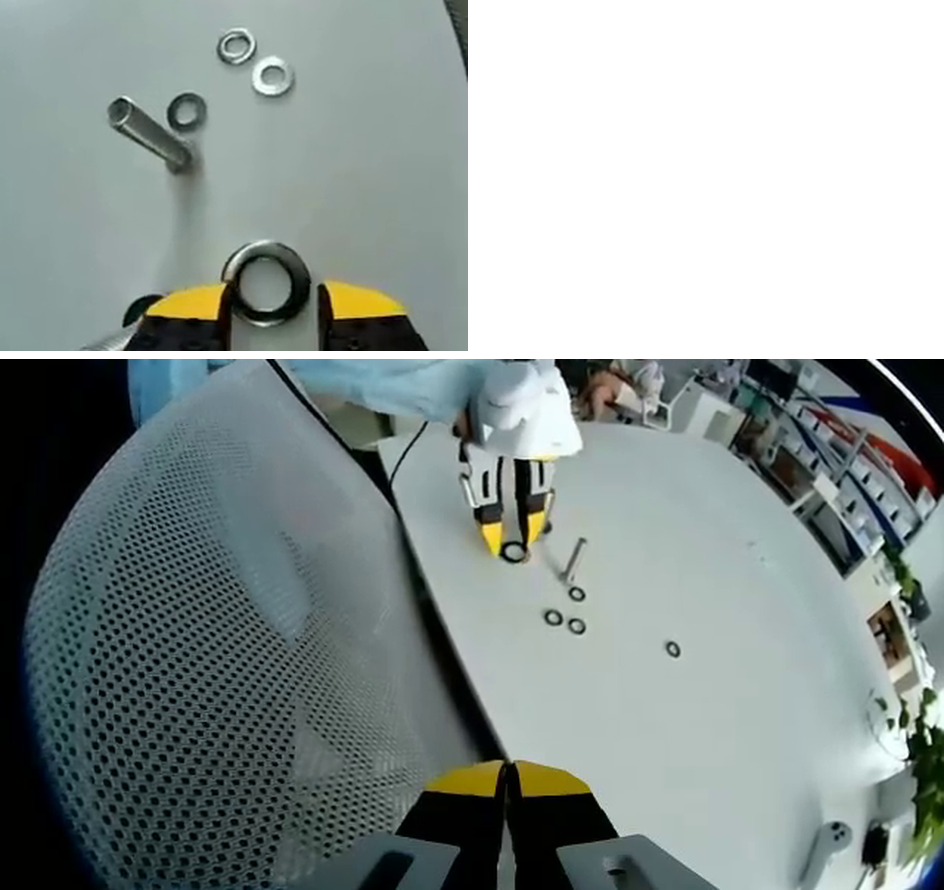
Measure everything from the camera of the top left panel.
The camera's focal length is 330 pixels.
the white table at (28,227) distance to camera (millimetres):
159
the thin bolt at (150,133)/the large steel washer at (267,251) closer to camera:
thin bolt
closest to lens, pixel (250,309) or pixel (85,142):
pixel (250,309)
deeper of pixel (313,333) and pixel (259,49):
pixel (259,49)
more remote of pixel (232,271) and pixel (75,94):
pixel (75,94)
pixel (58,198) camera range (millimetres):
158
